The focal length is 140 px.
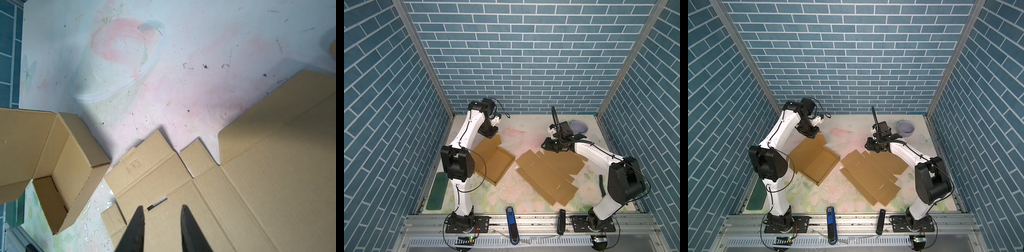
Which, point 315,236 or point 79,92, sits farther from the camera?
point 79,92

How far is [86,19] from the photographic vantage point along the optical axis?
32.0 centimetres

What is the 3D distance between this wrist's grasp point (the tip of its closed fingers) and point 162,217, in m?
0.14

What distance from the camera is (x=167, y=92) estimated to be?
0.22 meters

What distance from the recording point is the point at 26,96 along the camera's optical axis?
0.45m

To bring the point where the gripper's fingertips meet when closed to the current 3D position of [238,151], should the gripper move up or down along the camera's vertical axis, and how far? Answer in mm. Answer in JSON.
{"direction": "up", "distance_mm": 25}

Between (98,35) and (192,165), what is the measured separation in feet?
1.01

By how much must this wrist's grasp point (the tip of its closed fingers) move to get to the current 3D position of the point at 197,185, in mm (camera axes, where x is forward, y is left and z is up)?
(104, -46, -23)

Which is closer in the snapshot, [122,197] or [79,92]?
[122,197]

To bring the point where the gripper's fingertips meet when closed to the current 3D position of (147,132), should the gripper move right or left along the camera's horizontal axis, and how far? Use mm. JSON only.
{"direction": "left", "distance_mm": 27}

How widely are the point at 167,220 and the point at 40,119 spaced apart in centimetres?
28.8

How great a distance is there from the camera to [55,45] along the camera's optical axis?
1.239ft

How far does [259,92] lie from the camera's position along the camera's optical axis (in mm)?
172

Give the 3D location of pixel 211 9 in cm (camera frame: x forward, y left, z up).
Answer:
(20.0, -5.8, 14.7)

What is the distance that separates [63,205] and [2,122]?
0.732ft

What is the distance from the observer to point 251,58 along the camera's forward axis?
177mm

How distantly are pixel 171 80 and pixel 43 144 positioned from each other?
0.31 m

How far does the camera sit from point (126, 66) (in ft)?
0.86

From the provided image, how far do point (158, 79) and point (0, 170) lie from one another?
0.36 metres

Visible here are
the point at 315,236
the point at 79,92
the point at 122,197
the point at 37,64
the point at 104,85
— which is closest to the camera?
the point at 315,236

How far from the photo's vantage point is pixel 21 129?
0.25m

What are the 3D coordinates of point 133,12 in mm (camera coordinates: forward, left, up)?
(260, 62, 190)

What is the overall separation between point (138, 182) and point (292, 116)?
21.6 cm

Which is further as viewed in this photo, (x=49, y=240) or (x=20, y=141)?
(x=49, y=240)

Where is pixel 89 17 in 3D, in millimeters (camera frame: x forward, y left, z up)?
(315, 174, 225)

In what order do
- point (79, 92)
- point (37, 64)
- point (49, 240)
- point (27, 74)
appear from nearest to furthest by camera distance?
point (79, 92) → point (49, 240) → point (37, 64) → point (27, 74)

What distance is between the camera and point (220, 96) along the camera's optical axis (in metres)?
0.19
